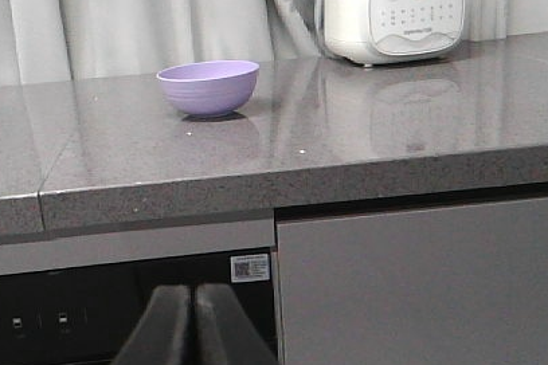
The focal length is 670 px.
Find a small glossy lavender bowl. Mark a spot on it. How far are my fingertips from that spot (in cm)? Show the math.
Where the fingertips would meet: at (196, 335), depth ≈ 12.0 cm
Small glossy lavender bowl: at (208, 89), depth ≈ 82.4 cm
Forward = object depth - fingertip depth = 82.4 - 12.0 = 70.4 cm
Right of the fingertips ≈ 1.6 cm
Down from the fingertips ≈ -12.6 cm
Distance = √(forward² + right² + down²) = √(70.4² + 1.6² + (-12.6)²) = 71.5 cm
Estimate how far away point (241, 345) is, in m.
0.095
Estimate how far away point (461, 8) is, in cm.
105.0
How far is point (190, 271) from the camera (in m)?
0.700
